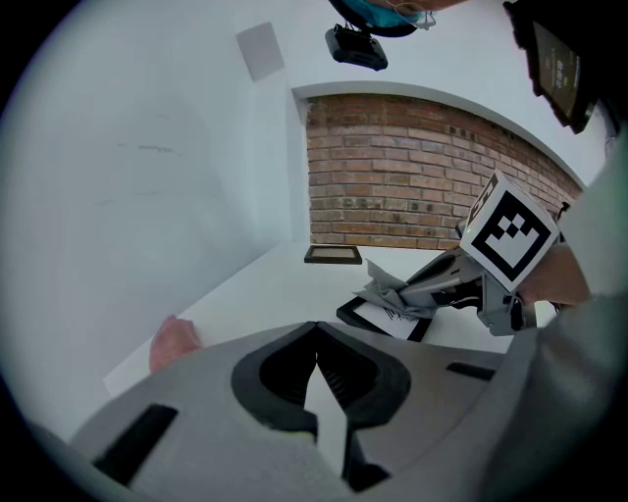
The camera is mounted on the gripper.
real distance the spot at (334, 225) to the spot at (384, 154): 412 mm
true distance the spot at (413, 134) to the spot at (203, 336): 960 mm
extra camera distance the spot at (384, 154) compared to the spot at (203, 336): 411 mm
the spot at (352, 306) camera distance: 205 mm
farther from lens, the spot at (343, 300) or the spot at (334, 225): the spot at (334, 225)
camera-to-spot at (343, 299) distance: 240 mm
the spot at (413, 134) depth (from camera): 502 mm
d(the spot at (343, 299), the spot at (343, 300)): 3 mm
